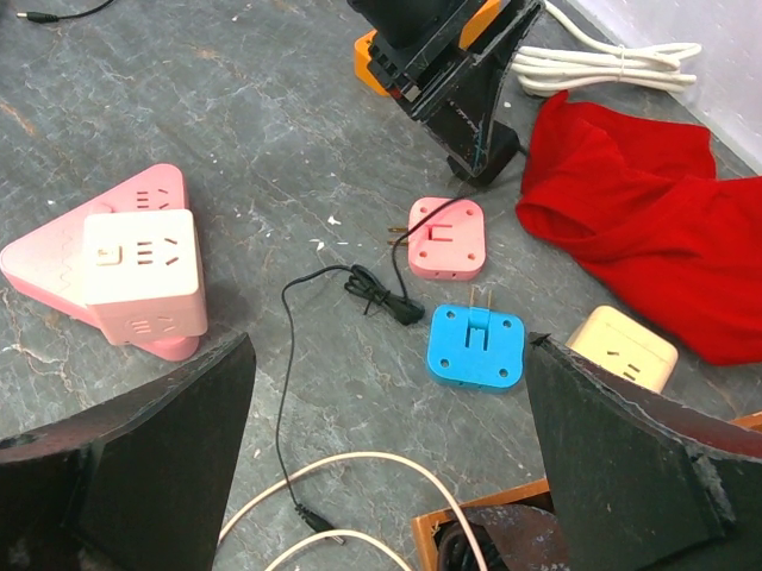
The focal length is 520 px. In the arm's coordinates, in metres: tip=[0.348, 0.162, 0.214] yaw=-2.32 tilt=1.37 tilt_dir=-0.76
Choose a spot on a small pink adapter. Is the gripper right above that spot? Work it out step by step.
Small pink adapter: at (107, 264)
Going straight down, the gripper lands at: (371, 459)
Offset right in the image ≈ -0.148 m
Offset up in the image ≈ 0.087 m
Image right, in the arm's axes = (cos(yaw), sin(yaw)) = (cos(-2.32), sin(-2.32)) = (-0.681, -0.732)
Image up, in the arm's axes = (-sin(yaw), cos(yaw)) = (0.732, -0.681)
Move = offset right · image right + offset up · image up = -0.148 · (-0.681, -0.732) + 0.087 · (0.732, -0.681) = (0.164, 0.049) m
Target = tip + move = (0.348, 0.162) + (0.164, 0.049) = (0.512, 0.211) m
Distance to move = √(0.164² + 0.049²) = 0.171 m
Lined up (within 0.02 m)? 0.171 ≥ 0.02, so no
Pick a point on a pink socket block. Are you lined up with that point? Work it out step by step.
Pink socket block: at (447, 255)
Going straight down, the gripper lands at: (371, 459)
Offset right in the image ≈ 0.053 m
Offset up in the image ≈ 0.143 m
Image right, in the arm's axes = (cos(yaw), sin(yaw)) = (cos(-2.32), sin(-2.32)) = (-0.681, -0.732)
Image up, in the arm's axes = (-sin(yaw), cos(yaw)) = (0.732, -0.681)
Move = offset right · image right + offset up · image up = 0.053 · (-0.681, -0.732) + 0.143 · (0.732, -0.681) = (0.069, -0.136) m
Target = tip + move = (0.348, 0.162) + (0.069, -0.136) = (0.417, 0.026) m
Distance to move = √(0.069² + (-0.136)²) = 0.153 m
Lined up (within 0.02 m)? 0.153 ≥ 0.02, so no
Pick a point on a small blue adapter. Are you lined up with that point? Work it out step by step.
Small blue adapter: at (479, 336)
Going straight down, the gripper lands at: (371, 459)
Offset right in the image ≈ 0.072 m
Offset up in the image ≈ 0.079 m
Image right, in the arm's axes = (cos(yaw), sin(yaw)) = (cos(-2.32), sin(-2.32)) = (-0.681, -0.732)
Image up, in the arm's axes = (-sin(yaw), cos(yaw)) = (0.732, -0.681)
Move = offset right · image right + offset up · image up = 0.072 · (-0.681, -0.732) + 0.079 · (0.732, -0.681) = (0.009, -0.107) m
Target = tip + move = (0.348, 0.162) + (0.009, -0.107) = (0.357, 0.055) m
Distance to move = √(0.009² + (-0.107)²) = 0.107 m
Lined up (within 0.02 m)? 0.107 ≥ 0.02, so no
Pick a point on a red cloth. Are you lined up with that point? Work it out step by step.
Red cloth: at (751, 262)
Going straight down, the gripper lands at: (371, 459)
Offset right in the image ≈ 0.240 m
Offset up in the image ≈ 0.112 m
Image right, in the arm's axes = (cos(yaw), sin(yaw)) = (cos(-2.32), sin(-2.32)) = (-0.681, -0.732)
Image up, in the arm's axes = (-sin(yaw), cos(yaw)) = (0.732, -0.681)
Move = offset right · image right + offset up · image up = 0.240 · (-0.681, -0.732) + 0.112 · (0.732, -0.681) = (-0.081, -0.252) m
Target = tip + move = (0.348, 0.162) + (-0.081, -0.252) = (0.267, -0.090) m
Distance to move = √((-0.081)² + (-0.252)²) = 0.265 m
Lined up (within 0.02 m)? 0.265 ≥ 0.02, so no
